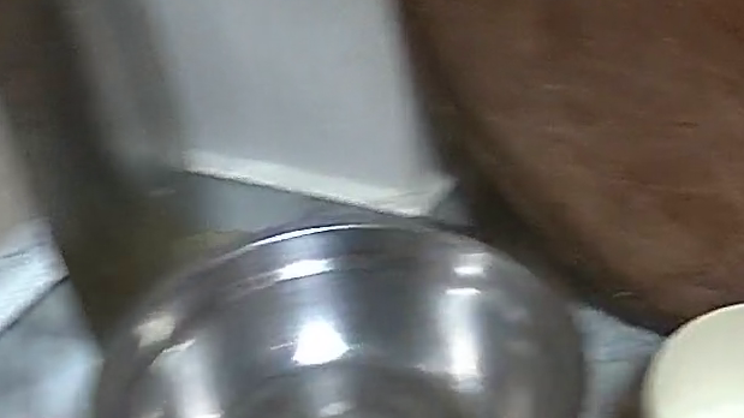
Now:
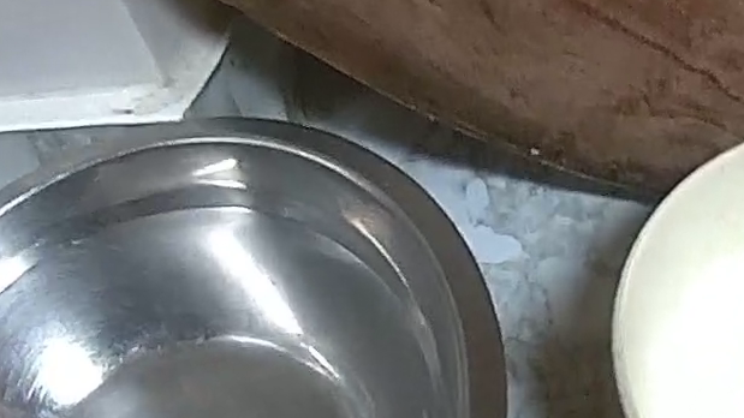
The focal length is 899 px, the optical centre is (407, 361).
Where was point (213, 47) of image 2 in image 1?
[446, 182]
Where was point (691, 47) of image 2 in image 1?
[728, 248]
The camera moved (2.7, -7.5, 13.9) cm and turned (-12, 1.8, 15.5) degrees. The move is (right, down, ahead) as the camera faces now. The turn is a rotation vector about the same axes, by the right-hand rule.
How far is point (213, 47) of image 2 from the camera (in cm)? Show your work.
In image 1: (446, 182)
Lens distortion: too large to triangulate
Depth by eye ~ 25.0 cm
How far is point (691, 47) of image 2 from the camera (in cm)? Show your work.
In image 1: (728, 248)
Lens distortion: too large to triangulate
Depth by eye ~ 18.9 cm
